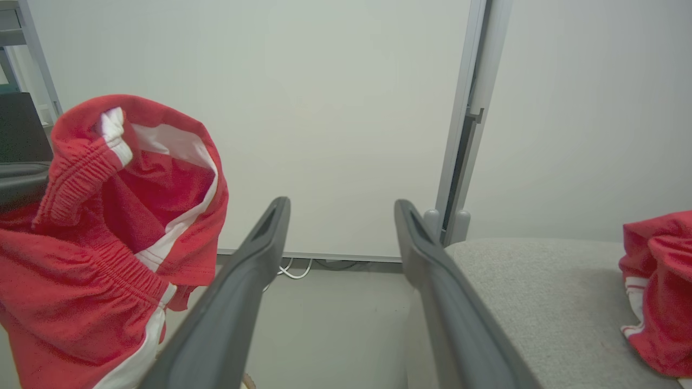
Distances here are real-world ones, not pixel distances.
Between pixel (459, 286) and pixel (487, 357), what's the distance? Tell me briefly.
About 0.018 metres apart.

Estimate the camera's range to pixel (487, 357). Answer in a sentence.
The depth is 0.053 metres.

Estimate, in the real 3D scene, the distance from pixel (627, 166) to pixel (396, 367). Answer in a sentence.
My estimate is 0.744 metres.

Range to pixel (354, 220)? Tell me briefly.
Somewhere near 0.735 metres.

Now determine: pixel (459, 286) or pixel (627, 166), which is farther from the camera? Answer in a sentence.
I think pixel (627, 166).

Depth ordering question: pixel (156, 175) in front of pixel (396, 367) relative to the camera? Write 1 for yes and 0 for no.
1

Work out how far pixel (439, 24) is from the camera's viewpoint. Tell me briefly.
0.520 metres or so.

